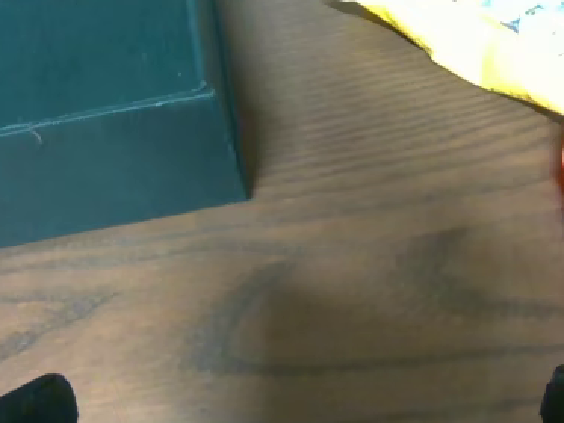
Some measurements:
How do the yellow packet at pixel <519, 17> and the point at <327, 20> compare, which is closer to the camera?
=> the yellow packet at pixel <519, 17>
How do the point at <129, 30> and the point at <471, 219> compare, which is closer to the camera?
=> the point at <471, 219>
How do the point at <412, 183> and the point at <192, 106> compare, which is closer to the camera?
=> the point at <192, 106>
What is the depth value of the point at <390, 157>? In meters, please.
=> around 0.237 m
